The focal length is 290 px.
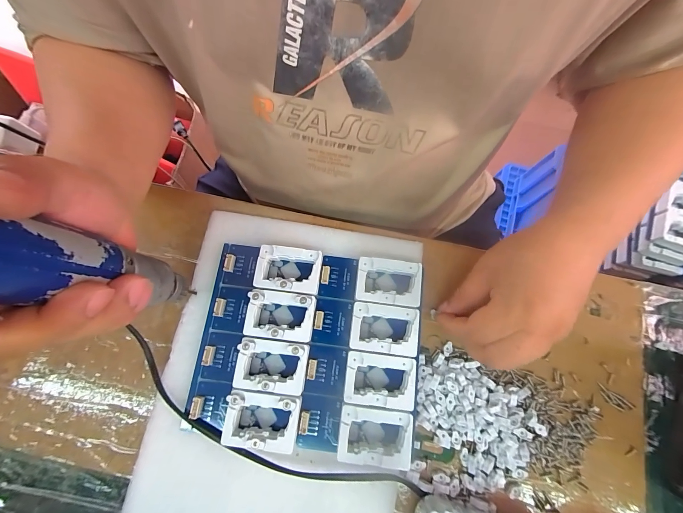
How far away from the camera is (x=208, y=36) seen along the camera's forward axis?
0.197 metres

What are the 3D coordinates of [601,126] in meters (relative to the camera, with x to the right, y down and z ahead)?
(0.220, -0.110, 0.246)

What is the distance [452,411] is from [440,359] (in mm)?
42

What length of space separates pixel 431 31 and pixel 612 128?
18.2cm

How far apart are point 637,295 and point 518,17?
0.917 ft

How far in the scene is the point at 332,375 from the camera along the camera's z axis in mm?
251

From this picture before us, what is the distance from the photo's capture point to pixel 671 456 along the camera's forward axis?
9.79 inches

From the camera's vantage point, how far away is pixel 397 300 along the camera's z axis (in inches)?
9.95

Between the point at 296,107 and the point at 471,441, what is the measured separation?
31.9 cm

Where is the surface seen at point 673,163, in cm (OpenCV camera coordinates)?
(25.5, -7.1, 22.3)

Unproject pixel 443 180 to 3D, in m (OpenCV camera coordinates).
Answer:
(0.105, -0.078, 0.297)

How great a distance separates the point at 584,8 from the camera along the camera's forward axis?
161mm

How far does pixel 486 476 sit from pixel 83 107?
0.444m

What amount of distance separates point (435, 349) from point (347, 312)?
0.089 m

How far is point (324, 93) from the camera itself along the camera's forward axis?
0.767ft

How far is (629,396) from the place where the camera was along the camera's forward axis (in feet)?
0.838

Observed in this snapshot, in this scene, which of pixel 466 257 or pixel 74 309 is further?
pixel 466 257

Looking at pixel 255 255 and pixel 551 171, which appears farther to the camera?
pixel 551 171

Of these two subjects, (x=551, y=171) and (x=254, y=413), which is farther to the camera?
(x=551, y=171)

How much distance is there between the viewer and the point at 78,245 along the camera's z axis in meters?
0.138

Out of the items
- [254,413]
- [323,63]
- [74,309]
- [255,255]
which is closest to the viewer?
[74,309]

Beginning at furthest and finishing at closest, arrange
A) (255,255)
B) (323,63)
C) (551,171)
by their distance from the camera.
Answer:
1. (551,171)
2. (255,255)
3. (323,63)

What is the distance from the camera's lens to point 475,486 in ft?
0.774
